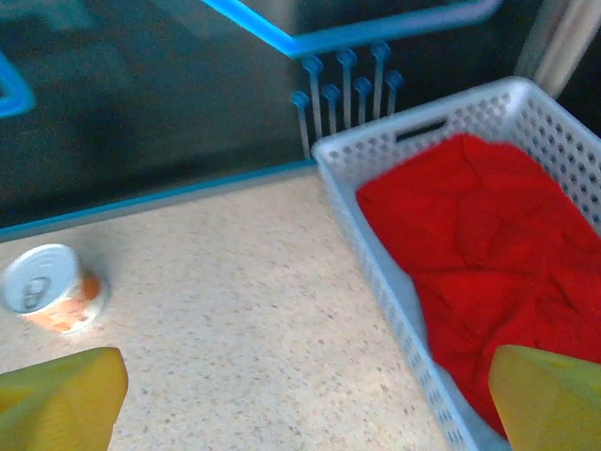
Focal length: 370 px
Is 80 cm more than the distance from the fingertips to the red cloth at [498, 251]?
Yes.
